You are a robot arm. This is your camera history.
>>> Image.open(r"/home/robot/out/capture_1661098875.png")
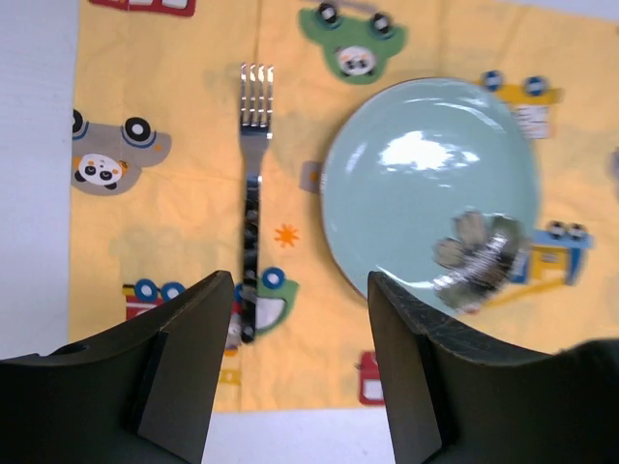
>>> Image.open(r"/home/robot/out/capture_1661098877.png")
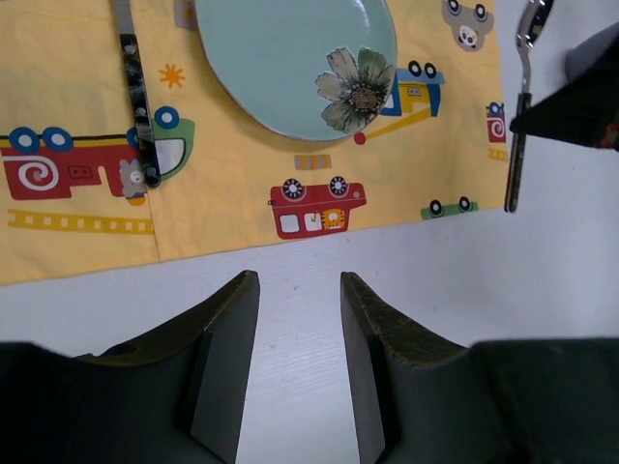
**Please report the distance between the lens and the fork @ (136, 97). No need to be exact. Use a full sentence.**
The fork @ (136, 97) has a depth from the camera of 285 millimetres.

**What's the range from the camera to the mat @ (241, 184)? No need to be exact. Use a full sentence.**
Looking through the camera, the mat @ (241, 184) is about 329 millimetres away.

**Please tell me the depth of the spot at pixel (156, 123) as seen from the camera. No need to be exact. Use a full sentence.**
From where the picture was taken, the spot at pixel (156, 123) is about 298 millimetres away.

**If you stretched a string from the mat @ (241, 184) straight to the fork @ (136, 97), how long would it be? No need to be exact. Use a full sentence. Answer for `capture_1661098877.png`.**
Between the mat @ (241, 184) and the fork @ (136, 97), the distance is 103 millimetres.

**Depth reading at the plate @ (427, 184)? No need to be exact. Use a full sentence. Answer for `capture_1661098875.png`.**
Looking through the camera, the plate @ (427, 184) is about 320 millimetres away.

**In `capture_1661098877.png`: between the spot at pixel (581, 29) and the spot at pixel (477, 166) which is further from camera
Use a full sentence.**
Of the spot at pixel (581, 29) and the spot at pixel (477, 166), the camera is farther from the spot at pixel (581, 29).

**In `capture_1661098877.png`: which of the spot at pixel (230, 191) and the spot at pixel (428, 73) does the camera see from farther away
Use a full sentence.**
Measured from the camera, the farther of the spot at pixel (230, 191) and the spot at pixel (428, 73) is the spot at pixel (428, 73).

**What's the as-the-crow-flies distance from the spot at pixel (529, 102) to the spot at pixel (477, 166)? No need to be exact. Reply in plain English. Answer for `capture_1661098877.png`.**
Straight-line distance, the spot at pixel (529, 102) to the spot at pixel (477, 166): 111 millimetres.

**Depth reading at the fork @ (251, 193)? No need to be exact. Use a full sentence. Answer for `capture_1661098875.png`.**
Looking through the camera, the fork @ (251, 193) is about 292 millimetres away.

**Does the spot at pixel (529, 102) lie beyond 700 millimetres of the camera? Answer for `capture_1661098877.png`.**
no

